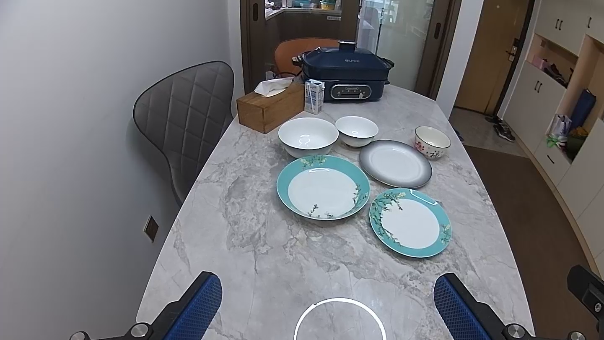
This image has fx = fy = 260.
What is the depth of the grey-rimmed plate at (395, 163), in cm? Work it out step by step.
Actual size ≈ 22.9 cm
Edge pixels: (360, 152), (431, 175)
Apparent size = √((431 - 360)² + (175 - 152)²) = 75 px
Distance from the camera = focal length · actual size / apparent size = 260 · 22.9 / 75 = 79.4 cm
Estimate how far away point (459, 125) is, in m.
2.802
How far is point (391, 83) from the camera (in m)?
2.209
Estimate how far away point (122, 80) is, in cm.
64.4
